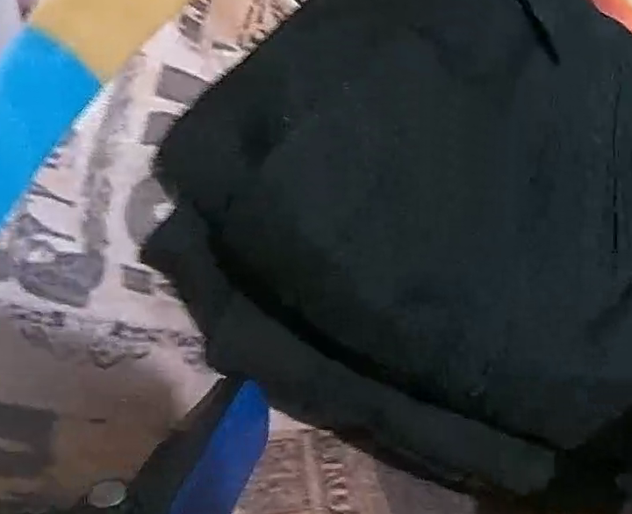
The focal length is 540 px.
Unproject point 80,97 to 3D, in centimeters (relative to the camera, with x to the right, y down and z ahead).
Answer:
(-5.4, -3.4, 10.9)

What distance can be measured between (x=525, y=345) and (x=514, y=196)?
40 mm

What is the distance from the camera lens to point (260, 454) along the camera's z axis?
0.11m

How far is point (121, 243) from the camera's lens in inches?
4.35

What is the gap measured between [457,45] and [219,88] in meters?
0.07

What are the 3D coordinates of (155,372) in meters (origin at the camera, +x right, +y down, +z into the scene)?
(-0.035, 0.024, 0.109)

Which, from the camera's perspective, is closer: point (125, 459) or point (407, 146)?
point (125, 459)

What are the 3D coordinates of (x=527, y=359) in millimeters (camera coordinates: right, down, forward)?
(44, 22, 107)

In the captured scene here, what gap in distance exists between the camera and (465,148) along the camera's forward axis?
5.09 inches

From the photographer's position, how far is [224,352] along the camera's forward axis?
111 millimetres

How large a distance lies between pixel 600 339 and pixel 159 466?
99mm

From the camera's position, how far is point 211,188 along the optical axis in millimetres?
113

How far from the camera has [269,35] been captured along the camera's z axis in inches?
5.21

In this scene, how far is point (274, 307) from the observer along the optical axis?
11.2cm

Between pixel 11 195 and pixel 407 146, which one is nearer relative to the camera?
pixel 11 195

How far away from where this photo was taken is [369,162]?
0.12 m

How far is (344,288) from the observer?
10.6 cm

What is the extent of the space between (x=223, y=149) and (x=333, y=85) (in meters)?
0.03

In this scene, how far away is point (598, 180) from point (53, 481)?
0.514 feet
